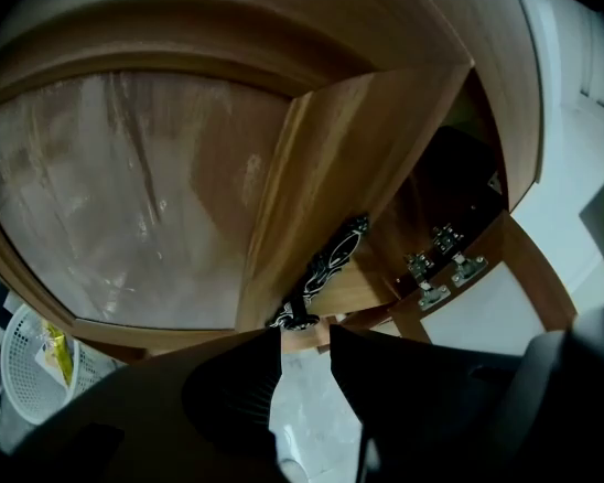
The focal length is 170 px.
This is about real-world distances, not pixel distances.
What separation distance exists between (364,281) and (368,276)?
0.91 inches

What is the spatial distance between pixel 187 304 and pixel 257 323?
57 mm

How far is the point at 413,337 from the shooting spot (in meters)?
0.26

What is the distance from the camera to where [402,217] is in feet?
1.08

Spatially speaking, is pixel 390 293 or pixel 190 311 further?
pixel 390 293

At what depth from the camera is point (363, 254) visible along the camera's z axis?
0.37 meters

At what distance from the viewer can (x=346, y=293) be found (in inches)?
10.47

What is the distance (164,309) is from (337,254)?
0.432 feet

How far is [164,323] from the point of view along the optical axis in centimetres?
9.9

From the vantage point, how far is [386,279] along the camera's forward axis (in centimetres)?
33.5

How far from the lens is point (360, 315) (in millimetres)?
411

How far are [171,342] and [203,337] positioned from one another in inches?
1.33

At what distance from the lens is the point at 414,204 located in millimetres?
304

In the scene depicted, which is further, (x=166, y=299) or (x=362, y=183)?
(x=166, y=299)

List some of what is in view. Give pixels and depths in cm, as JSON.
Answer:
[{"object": "ornate metal handle", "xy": [323, 274], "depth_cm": 9.1}]

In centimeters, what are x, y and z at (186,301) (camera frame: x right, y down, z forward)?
(-8.1, 4.2, 10.0)

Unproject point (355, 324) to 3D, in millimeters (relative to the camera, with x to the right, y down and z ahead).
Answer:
(150, 233, 424)

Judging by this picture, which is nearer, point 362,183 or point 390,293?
point 362,183
